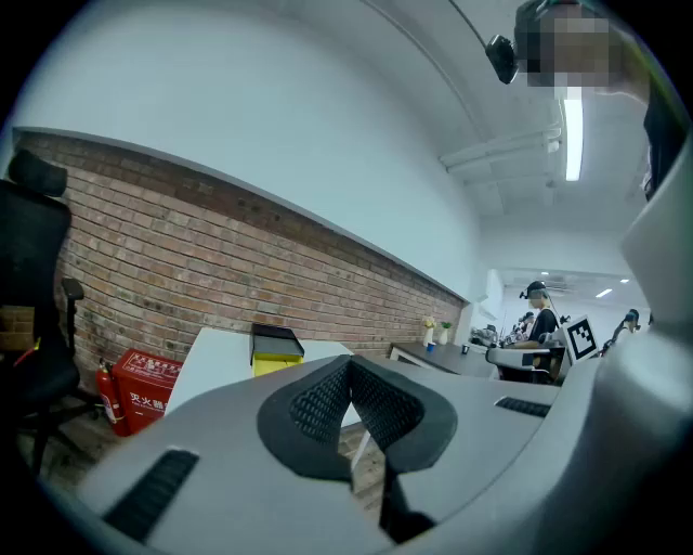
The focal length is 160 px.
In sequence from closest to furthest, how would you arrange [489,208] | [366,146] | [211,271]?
[211,271], [366,146], [489,208]

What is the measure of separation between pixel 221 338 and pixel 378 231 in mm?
1019

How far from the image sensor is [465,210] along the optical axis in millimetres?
1933

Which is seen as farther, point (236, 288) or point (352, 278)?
point (352, 278)

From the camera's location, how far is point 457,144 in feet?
4.203

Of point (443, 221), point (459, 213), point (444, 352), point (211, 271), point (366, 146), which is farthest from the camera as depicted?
point (459, 213)

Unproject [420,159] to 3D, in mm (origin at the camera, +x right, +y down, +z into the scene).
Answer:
(677, -1070, 1236)

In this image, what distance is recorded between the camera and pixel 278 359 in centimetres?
58.2

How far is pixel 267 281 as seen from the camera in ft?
2.565

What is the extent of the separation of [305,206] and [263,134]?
40.2 centimetres

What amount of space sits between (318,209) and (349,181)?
26.8cm

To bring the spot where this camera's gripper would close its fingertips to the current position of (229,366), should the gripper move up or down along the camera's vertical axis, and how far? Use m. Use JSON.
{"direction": "down", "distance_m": 0.256}

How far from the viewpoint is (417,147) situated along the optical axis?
3.951 ft

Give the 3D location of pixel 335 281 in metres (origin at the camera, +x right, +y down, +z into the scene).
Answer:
(-0.071, 0.028, 1.007)

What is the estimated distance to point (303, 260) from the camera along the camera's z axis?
883 mm

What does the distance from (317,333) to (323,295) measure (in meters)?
0.238

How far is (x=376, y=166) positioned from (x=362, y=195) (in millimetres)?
271

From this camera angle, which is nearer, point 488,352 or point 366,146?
point 488,352

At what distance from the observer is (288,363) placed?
586mm

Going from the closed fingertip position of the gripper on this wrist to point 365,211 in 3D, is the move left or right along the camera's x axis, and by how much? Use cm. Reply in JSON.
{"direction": "right", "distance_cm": 10.3}

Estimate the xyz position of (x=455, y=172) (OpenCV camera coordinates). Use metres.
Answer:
(1.438, -1.377, 1.718)

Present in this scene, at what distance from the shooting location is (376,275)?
1.204 meters

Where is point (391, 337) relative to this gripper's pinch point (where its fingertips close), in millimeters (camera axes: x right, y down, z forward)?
(388, 485, 1261)

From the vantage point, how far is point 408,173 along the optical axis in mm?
1142

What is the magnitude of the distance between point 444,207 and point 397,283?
1.024 metres

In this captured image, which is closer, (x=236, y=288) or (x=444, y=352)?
(x=236, y=288)

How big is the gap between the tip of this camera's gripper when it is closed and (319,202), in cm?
78.7
